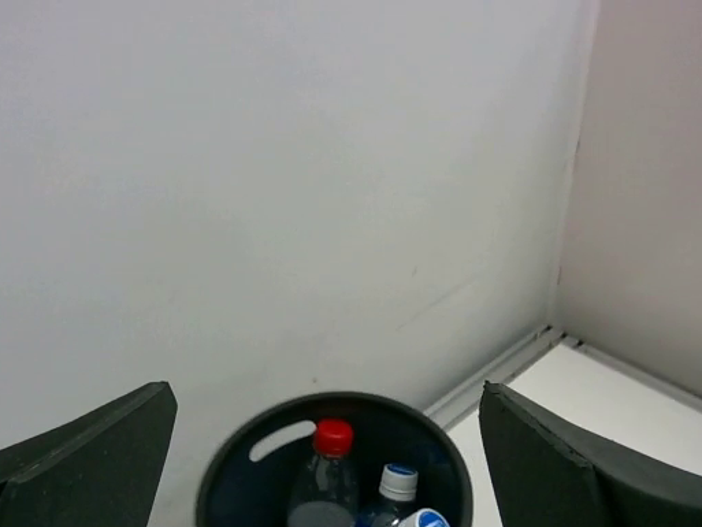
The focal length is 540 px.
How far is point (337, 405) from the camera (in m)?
0.453
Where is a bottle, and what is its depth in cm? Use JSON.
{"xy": [323, 500], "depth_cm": 45.2}
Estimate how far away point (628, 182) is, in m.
0.755
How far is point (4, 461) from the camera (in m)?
0.089
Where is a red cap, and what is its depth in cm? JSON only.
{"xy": [333, 437], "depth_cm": 44.3}
